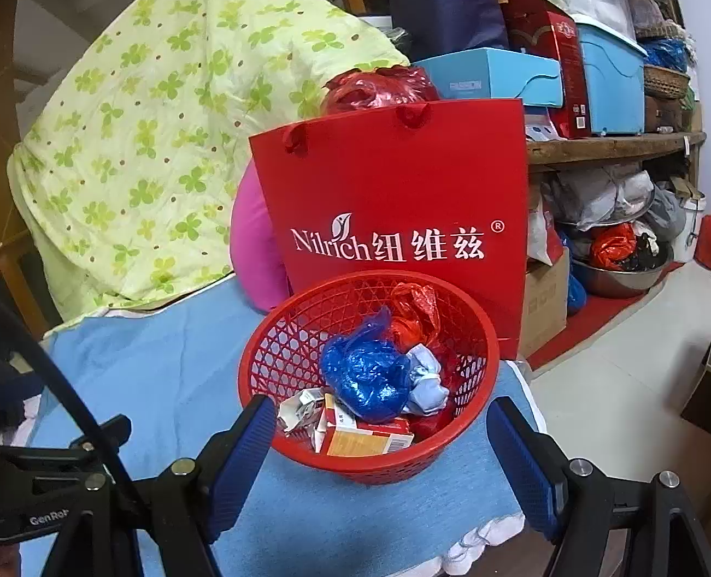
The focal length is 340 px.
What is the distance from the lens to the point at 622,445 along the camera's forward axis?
0.564 metres

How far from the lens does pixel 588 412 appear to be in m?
0.694

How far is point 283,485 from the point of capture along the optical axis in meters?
0.324

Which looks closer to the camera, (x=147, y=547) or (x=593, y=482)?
(x=593, y=482)

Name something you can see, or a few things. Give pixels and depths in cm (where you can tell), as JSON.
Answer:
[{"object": "red plastic bag", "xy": [417, 315], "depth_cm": 37.3}, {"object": "red paper gift bag", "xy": [395, 184], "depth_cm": 33.2}, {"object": "crumpled blue plastic bag", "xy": [368, 375], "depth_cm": 27.1}, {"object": "blue towel", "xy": [165, 359], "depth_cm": 60.2}, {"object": "red mesh basket", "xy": [275, 354]}]

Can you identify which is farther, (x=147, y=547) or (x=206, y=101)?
(x=206, y=101)

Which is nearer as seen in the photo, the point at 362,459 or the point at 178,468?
the point at 178,468

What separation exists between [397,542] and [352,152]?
408 mm

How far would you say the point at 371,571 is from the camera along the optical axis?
25.6 centimetres

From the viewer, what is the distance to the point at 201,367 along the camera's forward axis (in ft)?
1.787

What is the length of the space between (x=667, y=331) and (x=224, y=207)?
1.629 metres

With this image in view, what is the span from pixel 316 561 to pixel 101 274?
3.525 feet

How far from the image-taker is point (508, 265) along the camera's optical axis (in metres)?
0.346

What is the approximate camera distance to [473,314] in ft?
1.026

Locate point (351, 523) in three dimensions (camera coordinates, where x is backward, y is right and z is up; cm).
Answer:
(-28.4, -0.9, -24.0)

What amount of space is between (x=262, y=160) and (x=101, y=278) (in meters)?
0.878

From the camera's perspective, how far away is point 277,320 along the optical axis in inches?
14.20

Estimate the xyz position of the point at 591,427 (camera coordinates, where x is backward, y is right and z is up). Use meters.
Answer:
(-0.651, 0.600, -0.352)
